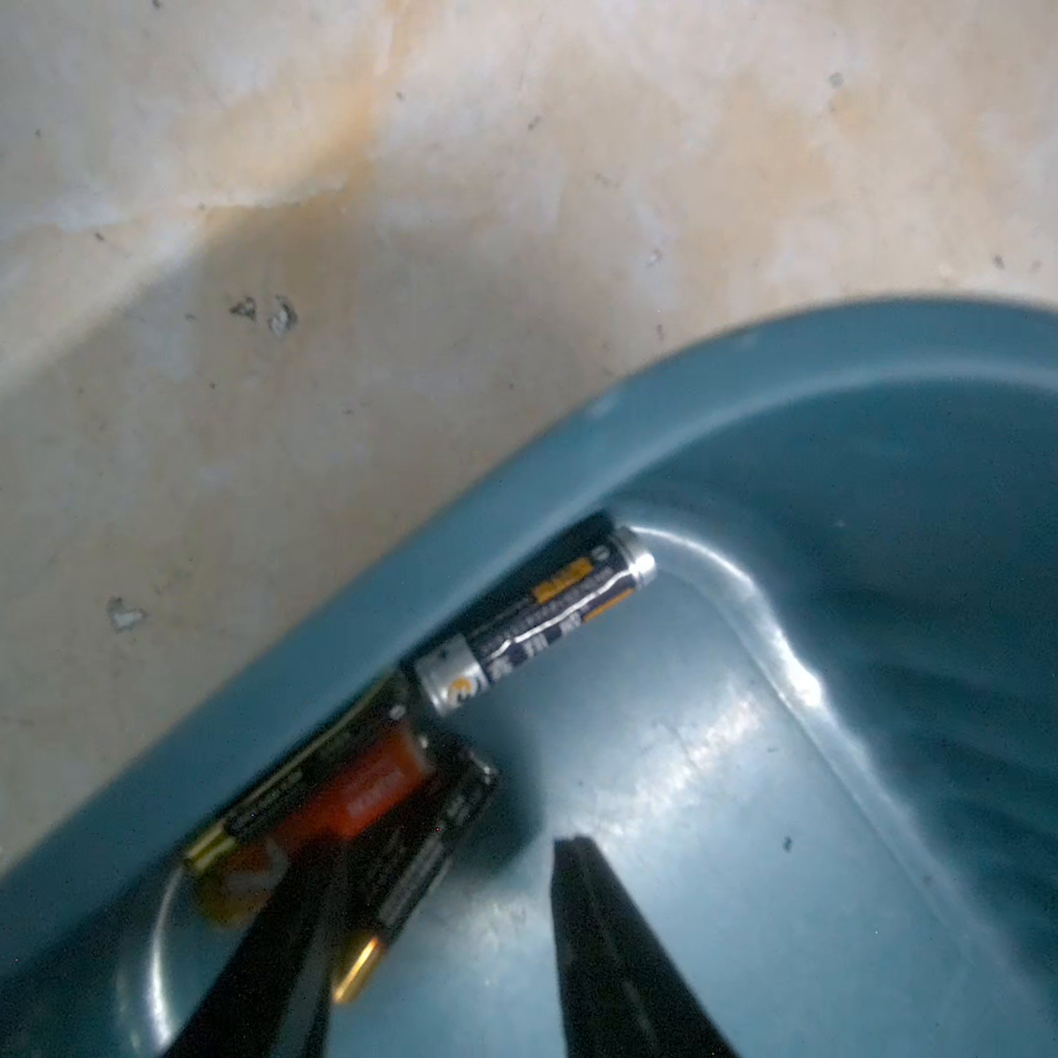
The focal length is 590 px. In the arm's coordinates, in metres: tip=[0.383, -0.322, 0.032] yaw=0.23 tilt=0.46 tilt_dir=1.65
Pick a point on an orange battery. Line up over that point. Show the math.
Orange battery: at (370, 793)
Spot straight below the gripper: (463, 844)
Offset right in the picture: about -0.016 m
Offset up in the picture: about 0.009 m
Picture right, in the arm's axes = (cos(yaw), sin(yaw)) = (cos(0.23), sin(0.23)) = (0.974, 0.228)
Picture up, in the arm's axes = (-sin(yaw), cos(yaw)) = (-0.228, 0.974)
Move = offset right * picture right + offset up * picture up = -0.016 * (0.974, 0.228) + 0.009 * (-0.228, 0.974) = (-0.018, 0.005) m
Goal = tip + move = (0.383, -0.322) + (-0.018, 0.005) = (0.365, -0.317) m
Length of the move = sqrt((-0.018)^2 + 0.005^2) = 0.019 m
Already lined up (within 0.02 m)? 0.019 < 0.02, so yes
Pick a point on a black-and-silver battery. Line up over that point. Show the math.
Black-and-silver battery: at (531, 622)
Spot straight below the gripper: (463, 844)
Offset right in the picture: about 0.010 m
Offset up in the picture: about 0.036 m
Picture right, in the arm's axes = (cos(yaw), sin(yaw)) = (cos(0.23), sin(0.23)) = (0.974, 0.228)
Picture up, in the arm's axes = (-sin(yaw), cos(yaw)) = (-0.228, 0.974)
Move = offset right * picture right + offset up * picture up = 0.010 * (0.974, 0.228) + 0.036 * (-0.228, 0.974) = (0.002, 0.037) m
Goal = tip + move = (0.383, -0.322) + (0.002, 0.037) = (0.385, -0.285) m
Length of the move = sqrt(0.002^2 + 0.037^2) = 0.037 m
Already lined up (within 0.02 m)? 0.037 >= 0.02, so no
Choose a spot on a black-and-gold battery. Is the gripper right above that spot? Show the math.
Black-and-gold battery: at (425, 861)
Spot straight below the gripper: (463, 844)
Offset right in the picture: about -0.007 m
Offset up in the picture: about -0.003 m
Picture right, in the arm's axes = (cos(yaw), sin(yaw)) = (cos(0.23), sin(0.23)) = (0.974, 0.228)
Picture up, in the arm's axes = (-sin(yaw), cos(yaw)) = (-0.228, 0.974)
Move = offset right * picture right + offset up * picture up = -0.007 * (0.974, 0.228) + (-0.003) * (-0.228, 0.974) = (-0.006, -0.005) m
Goal = tip + move = (0.383, -0.322) + (-0.006, -0.005) = (0.377, -0.327) m
Length of the move = sqrt((-0.006)^2 + (-0.005)^2) = 0.008 m
Lined up (within 0.02 m)? 0.008 < 0.02, so yes
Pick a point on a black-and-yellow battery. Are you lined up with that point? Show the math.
Black-and-yellow battery: at (271, 807)
Spot straight below the gripper: (463, 844)
Offset right in the picture: about -0.032 m
Offset up in the picture: about 0.008 m
Picture right, in the arm's axes = (cos(yaw), sin(yaw)) = (cos(0.23), sin(0.23)) = (0.974, 0.228)
Picture up, in the arm's axes = (-sin(yaw), cos(yaw)) = (-0.228, 0.974)
Move = offset right * picture right + offset up * picture up = -0.032 * (0.974, 0.228) + 0.008 * (-0.228, 0.974) = (-0.033, 0.000) m
Goal = tip + move = (0.383, -0.322) + (-0.033, 0.000) = (0.350, -0.322) m
Length of the move = sqrt((-0.033)^2 + 0.000^2) = 0.033 m
Lined up (within 0.02 m)? 0.033 >= 0.02, so no
